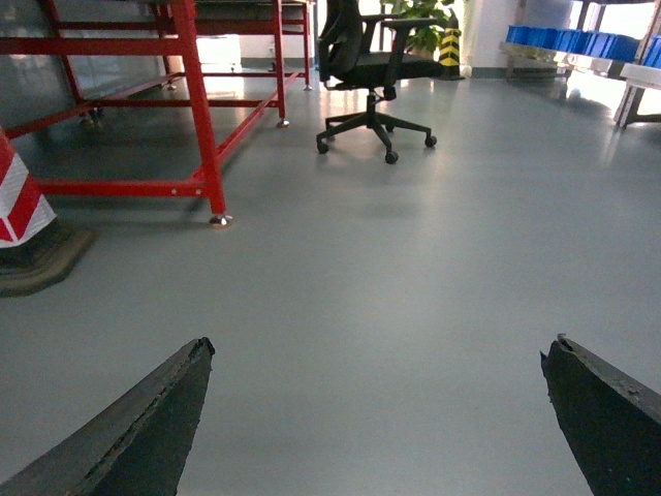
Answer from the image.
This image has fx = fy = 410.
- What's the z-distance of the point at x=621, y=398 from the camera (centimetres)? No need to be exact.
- 7cm
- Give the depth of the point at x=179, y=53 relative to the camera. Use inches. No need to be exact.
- 44in
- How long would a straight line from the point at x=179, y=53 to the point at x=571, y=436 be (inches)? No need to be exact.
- 51in
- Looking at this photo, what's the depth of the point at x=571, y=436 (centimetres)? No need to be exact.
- 9cm
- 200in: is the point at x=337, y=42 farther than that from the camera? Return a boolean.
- False
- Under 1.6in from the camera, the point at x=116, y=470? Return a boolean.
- False
